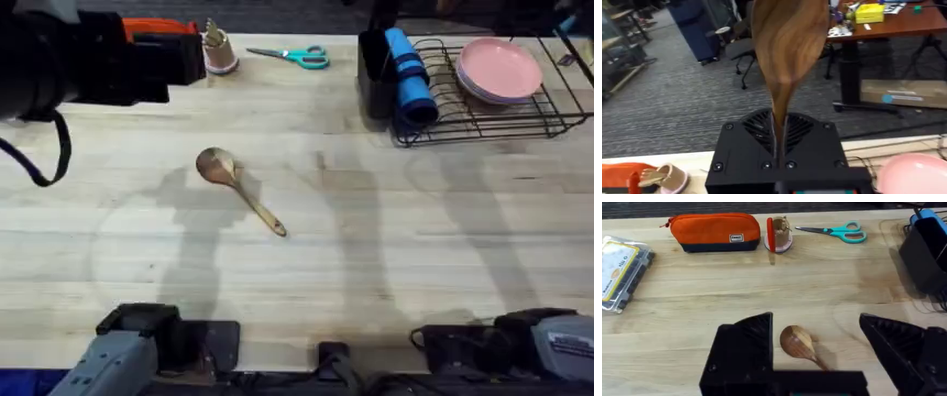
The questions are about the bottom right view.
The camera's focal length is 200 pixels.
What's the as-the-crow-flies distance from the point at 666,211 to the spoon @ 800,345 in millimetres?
Around 1870 mm, point to point.

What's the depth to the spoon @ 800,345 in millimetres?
Around 463 mm.

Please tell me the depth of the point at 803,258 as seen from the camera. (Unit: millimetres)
I'd say 559 mm.

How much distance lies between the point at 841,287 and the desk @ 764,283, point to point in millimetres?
Best guess: 209 mm.

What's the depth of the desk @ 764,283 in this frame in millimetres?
530 mm or so.

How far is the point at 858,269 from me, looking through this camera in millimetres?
548 mm.

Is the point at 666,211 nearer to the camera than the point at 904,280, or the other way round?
Closer: the point at 904,280

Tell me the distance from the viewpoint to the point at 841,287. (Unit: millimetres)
It's about 527 mm away.

